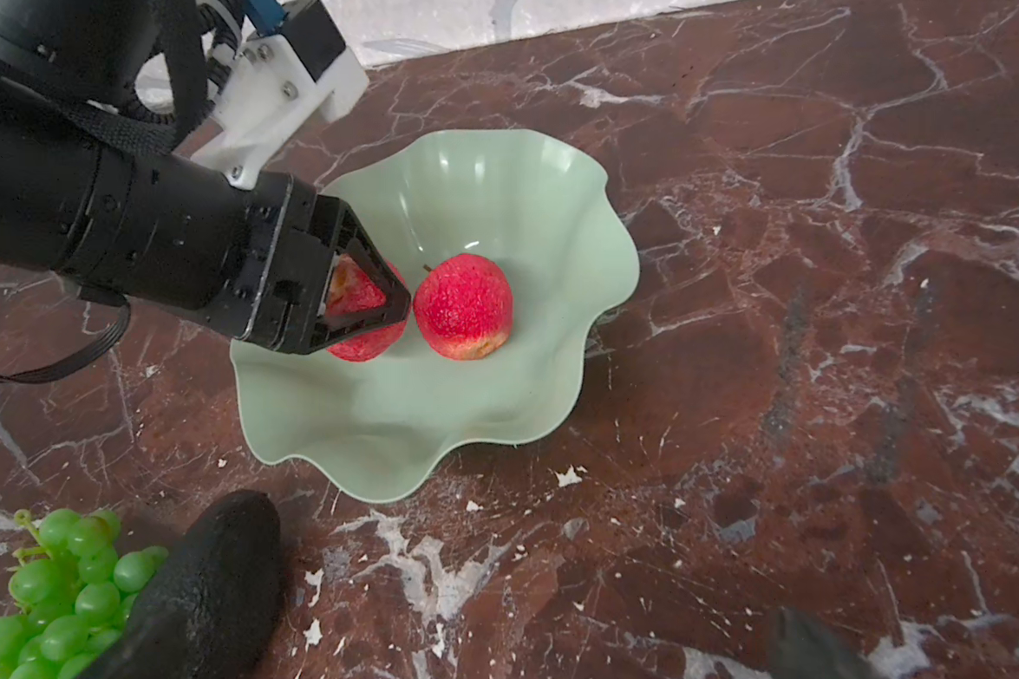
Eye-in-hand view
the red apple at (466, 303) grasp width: 53 millimetres
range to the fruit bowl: 370 millimetres
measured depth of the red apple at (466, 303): 311 millimetres
